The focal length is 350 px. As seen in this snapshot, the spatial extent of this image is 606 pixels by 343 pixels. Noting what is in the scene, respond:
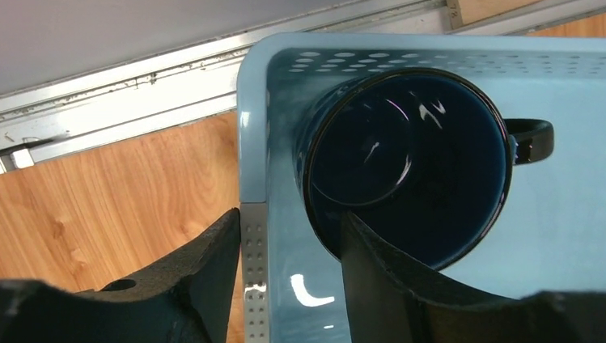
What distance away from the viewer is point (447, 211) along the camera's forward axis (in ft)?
0.536

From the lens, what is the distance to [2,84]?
23.0 centimetres

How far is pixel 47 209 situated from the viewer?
0.207 metres

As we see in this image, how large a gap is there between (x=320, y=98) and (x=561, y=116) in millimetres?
169

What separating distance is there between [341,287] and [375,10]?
20.1 centimetres

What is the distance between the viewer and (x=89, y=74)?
0.779 feet

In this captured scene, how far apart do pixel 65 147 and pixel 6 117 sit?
0.057 m

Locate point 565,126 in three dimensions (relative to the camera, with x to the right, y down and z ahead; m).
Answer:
(0.179, -0.030, 0.241)

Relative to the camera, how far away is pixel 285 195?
22.1 cm

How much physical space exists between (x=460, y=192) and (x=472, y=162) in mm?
15

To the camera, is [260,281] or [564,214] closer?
[260,281]

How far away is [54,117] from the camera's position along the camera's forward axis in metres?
0.239

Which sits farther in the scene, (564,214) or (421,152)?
(564,214)

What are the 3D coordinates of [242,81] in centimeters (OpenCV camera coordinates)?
(-2.3, -3.5, 13.4)

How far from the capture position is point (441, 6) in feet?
0.870

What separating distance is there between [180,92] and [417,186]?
0.173 m

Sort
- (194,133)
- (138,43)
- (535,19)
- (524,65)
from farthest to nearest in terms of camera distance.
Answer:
(535,19)
(138,43)
(194,133)
(524,65)

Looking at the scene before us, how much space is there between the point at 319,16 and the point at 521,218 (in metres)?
0.204

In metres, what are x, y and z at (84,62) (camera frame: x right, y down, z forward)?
(-0.150, -0.075, 0.236)

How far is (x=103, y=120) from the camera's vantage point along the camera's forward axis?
24.3 centimetres

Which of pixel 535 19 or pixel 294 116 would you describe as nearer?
pixel 294 116

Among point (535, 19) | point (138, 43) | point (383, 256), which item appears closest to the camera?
point (383, 256)

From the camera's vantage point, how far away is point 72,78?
0.236m
